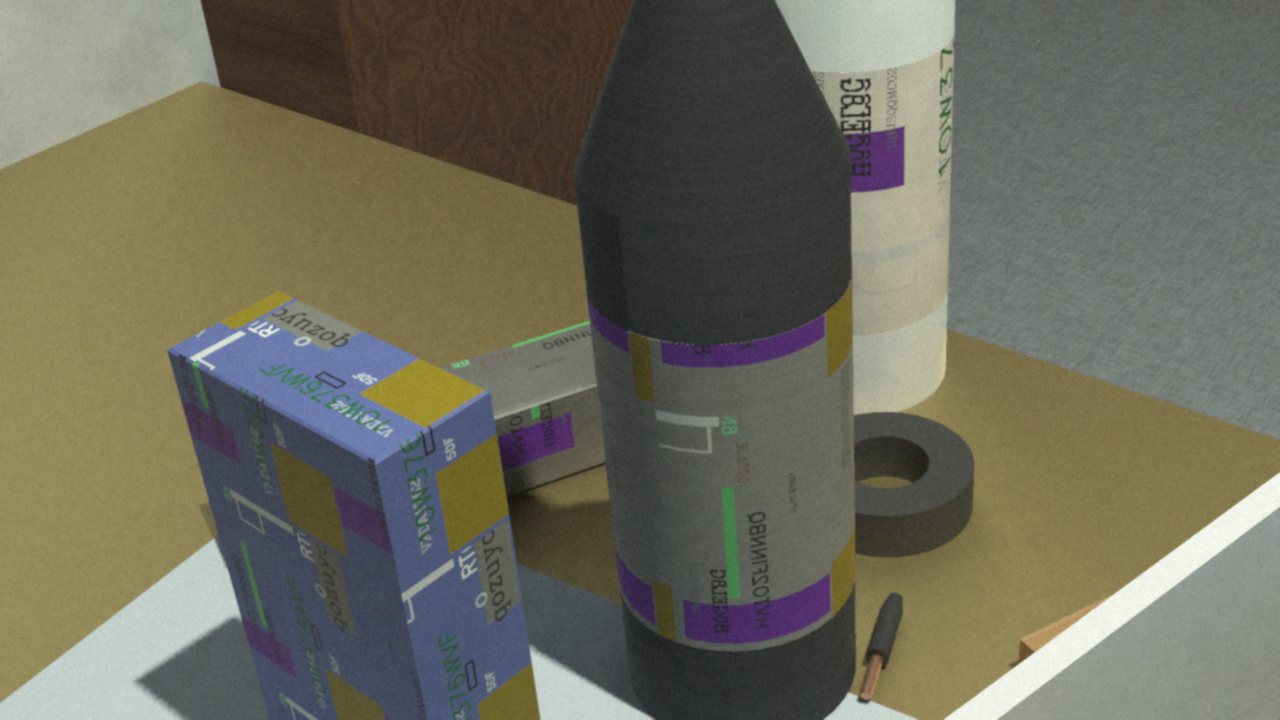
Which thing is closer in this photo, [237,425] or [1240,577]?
[1240,577]

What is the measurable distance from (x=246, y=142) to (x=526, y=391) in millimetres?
383

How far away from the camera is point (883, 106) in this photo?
1.950 feet

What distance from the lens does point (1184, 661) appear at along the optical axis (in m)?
0.335

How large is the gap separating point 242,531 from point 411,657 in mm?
72

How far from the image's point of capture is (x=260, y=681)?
0.516 meters

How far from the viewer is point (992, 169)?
2.278m

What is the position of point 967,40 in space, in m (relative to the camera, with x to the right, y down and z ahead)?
(0.528, -0.515, 2.663)

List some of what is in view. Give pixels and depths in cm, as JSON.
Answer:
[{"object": "plug", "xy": [882, 641], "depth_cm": 54.5}]

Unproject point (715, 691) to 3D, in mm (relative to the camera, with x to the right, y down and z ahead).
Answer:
(23, 102, 511)

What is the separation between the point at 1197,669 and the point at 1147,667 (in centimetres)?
2.2

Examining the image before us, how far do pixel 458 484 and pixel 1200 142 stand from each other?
207.5cm

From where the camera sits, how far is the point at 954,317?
1.966 meters

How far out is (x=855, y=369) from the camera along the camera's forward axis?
655mm

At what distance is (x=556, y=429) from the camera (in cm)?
63.5

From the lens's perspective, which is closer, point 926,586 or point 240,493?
point 240,493

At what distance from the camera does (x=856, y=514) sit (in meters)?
0.587

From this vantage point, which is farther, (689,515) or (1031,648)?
(1031,648)
